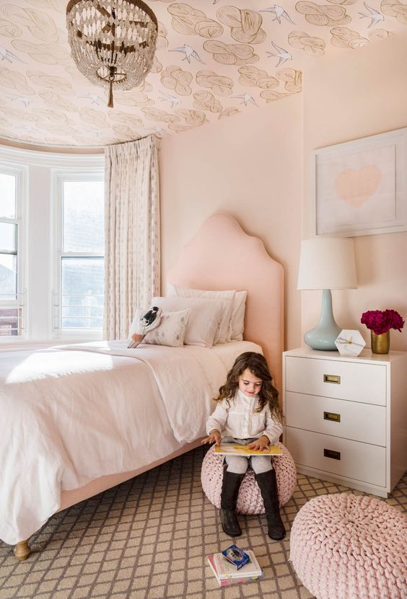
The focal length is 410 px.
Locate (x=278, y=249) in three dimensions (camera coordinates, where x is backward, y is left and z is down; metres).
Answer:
(-3.16, -0.58, -0.39)

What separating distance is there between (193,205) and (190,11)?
5.59 ft

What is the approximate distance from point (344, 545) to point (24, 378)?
1.30 metres

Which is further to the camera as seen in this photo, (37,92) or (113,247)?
(113,247)

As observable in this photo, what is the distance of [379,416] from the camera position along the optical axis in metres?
2.04

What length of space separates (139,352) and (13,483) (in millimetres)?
972

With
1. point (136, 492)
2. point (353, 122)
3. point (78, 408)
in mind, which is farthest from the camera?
point (353, 122)

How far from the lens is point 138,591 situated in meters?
1.38

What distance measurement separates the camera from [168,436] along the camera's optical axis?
206 centimetres

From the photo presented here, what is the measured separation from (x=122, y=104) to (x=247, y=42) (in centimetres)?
121

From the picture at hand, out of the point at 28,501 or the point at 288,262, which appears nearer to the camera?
the point at 28,501

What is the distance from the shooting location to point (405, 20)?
227cm

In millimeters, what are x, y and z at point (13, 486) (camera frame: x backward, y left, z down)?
(-1479, 688, 676)

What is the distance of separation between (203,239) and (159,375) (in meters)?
1.68

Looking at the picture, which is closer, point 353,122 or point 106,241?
point 353,122

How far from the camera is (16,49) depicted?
253 centimetres

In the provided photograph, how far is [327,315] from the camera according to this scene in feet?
8.13

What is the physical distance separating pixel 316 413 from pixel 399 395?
0.44m

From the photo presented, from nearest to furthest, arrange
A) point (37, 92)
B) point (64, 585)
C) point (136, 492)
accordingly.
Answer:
point (64, 585) → point (136, 492) → point (37, 92)

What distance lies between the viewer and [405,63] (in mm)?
2379

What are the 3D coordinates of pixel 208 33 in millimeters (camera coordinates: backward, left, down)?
(-2346, -31, -1527)

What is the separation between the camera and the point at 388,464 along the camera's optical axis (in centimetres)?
201

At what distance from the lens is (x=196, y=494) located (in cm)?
208
